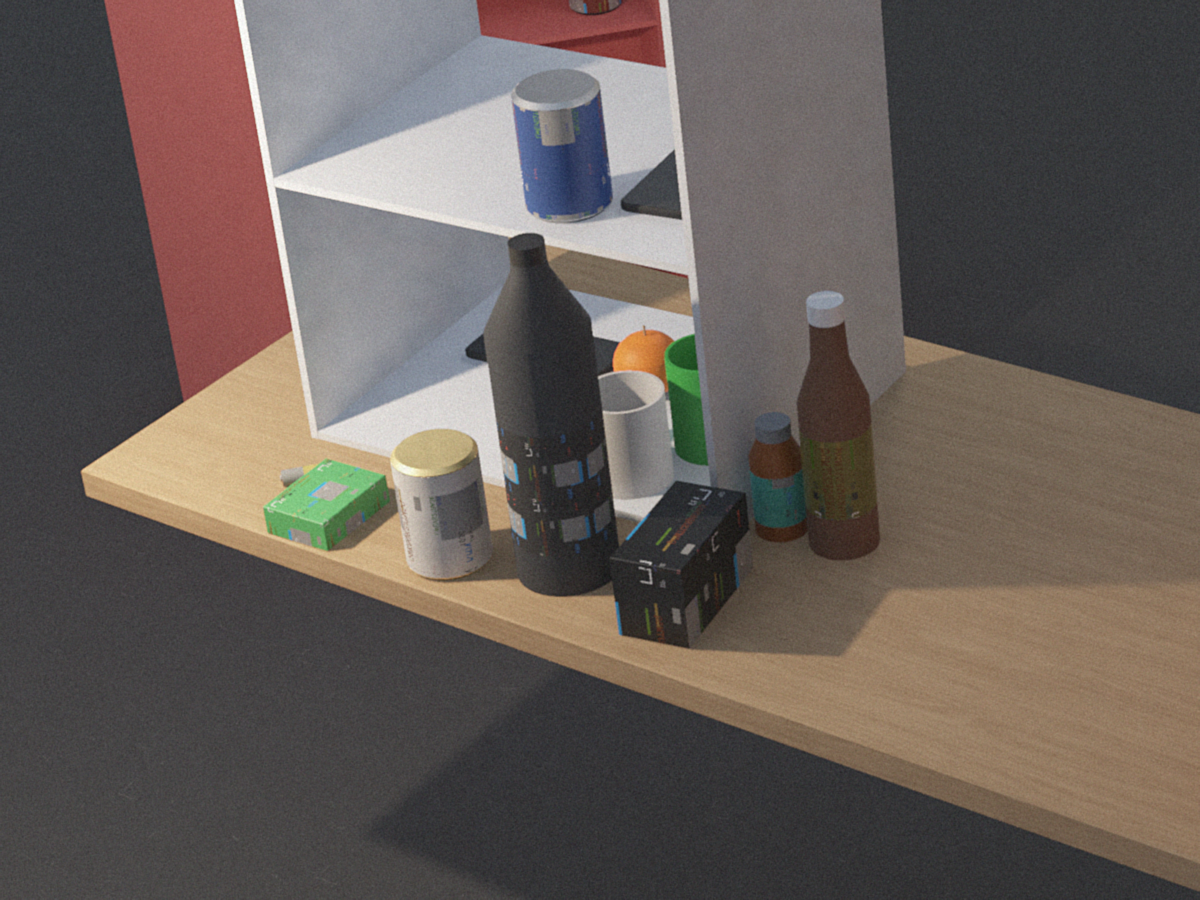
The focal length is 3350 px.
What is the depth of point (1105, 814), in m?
2.459
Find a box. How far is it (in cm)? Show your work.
Position in the image: (681, 564)
Edge pixels: (623, 635), (739, 491)
Size in the image = sqrt((739 - 623)^2 + (635 - 491)^2) = 185 px
Physical size ≈ 15.3 cm
Distance = focal length * physical size / size in the image = 3350 * 15.3 / 185 = 277.1 cm
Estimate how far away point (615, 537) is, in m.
2.792
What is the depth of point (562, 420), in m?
2.698
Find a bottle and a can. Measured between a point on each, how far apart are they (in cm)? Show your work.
Bottle: pixel (550, 428), depth ≈ 270.0 cm
Can: pixel (562, 145), depth ≈ 274.1 cm
Difference across the image ≈ 23.2 cm
Depth difference = 274.1 - 270.0 = 4.1 cm
Straight-line distance = sqrt(difference across the image^2 + depth difference^2) = sqrt(23.2^2 + 4.1^2) = 23.6 cm
